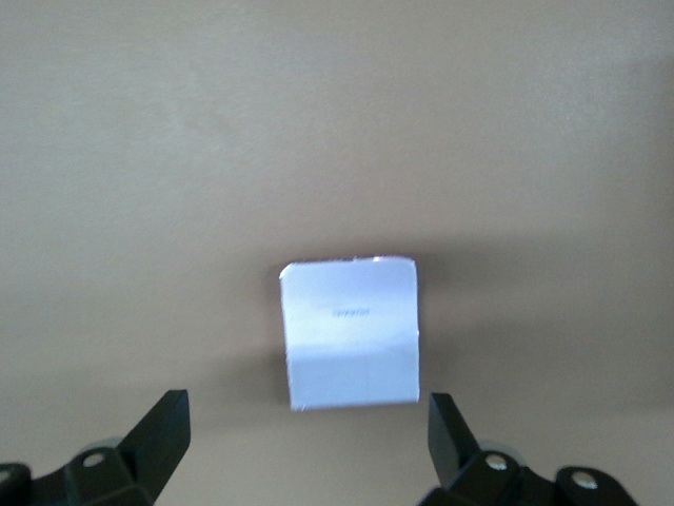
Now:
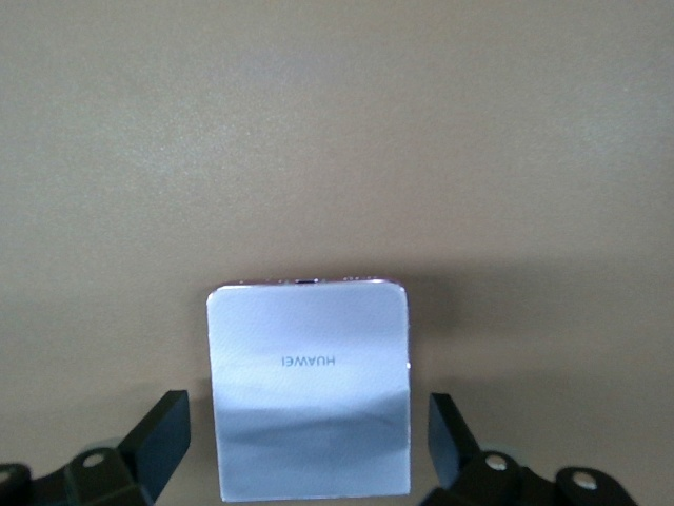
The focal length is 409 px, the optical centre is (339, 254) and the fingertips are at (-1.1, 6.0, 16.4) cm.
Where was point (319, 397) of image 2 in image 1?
[358, 336]
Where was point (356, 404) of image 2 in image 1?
[383, 340]
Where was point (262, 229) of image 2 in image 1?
[314, 221]
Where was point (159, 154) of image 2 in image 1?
[239, 173]
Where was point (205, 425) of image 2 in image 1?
[277, 363]
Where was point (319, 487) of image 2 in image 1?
[358, 397]
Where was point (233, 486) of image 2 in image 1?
[299, 397]
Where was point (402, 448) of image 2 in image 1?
[414, 370]
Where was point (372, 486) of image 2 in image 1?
[394, 395]
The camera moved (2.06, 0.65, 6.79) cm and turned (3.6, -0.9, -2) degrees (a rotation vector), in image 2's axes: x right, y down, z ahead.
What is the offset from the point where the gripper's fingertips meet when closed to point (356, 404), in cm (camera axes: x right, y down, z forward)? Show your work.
Match in image 1: (383, 340)
Lens distortion: small
With the camera's turn undone = (383, 340) rotated by (-3.6, 0.9, 2) degrees = (387, 369)
Parallax in y = 369 − 404 = -35 px
Pixels from centre = 369 − 254 = 115 px
Depth = (focal length × move down − pixels from centre × move ahead) / parallax = (409 × 0.65 − 115 × 6.79) / (-35) = (265.85 − 780.85) / (-35) = -515 / (-35) = 14.7 cm
Right of the camera = (x − centre x) × depth / focal length = (356 − 339) × 14.7 / 409 = 0.6 cm
Down from the camera = (y − centre y) × depth / focal length = (404 − 254) × 14.7 / 409 = 5.4 cm
Offset = (right, down, depth) − fingertips = (0.6, 5.4, 14.7) − (-1.1, 6.0, 16.4) = (1.7, -0.6, -1.7) cm
Would the fingertips close on that exact spot? yes
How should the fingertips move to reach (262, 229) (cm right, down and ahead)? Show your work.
Match in image 1: (314, 221)
Lens distortion: small
With the camera's turn undone = (314, 221) rotated by (-3.6, 0.9, 2) degrees = (321, 246)
Parallax in x = 321 − 262 = 59 px
Pixels from centre = 321 − 339 = -18 px
Depth = (focal length × move right − pixels from centre × move ahead) / parallax = (409 × 2.06 − (-18) × 6.79) / 59 = (842.54 − (-122.22)) / 59 = 964.76 / 59 = 16.4 cm
Right of the camera = (x − centre x) × depth / focal length = (262 − 339) × 16.4 / 409 = -3.1 cm
Down from the camera = (y − centre y) × depth / focal length = (229 − 254) × 16.4 / 409 = -1.0 cm
Offset = (right, down, depth) − fingertips = (-3.1, -1.0, 16.4) − (-1.1, 6.0, 16.4) = (-2.0, -7.0, 0.0) cm
Would the fingertips close on that exact spot? no
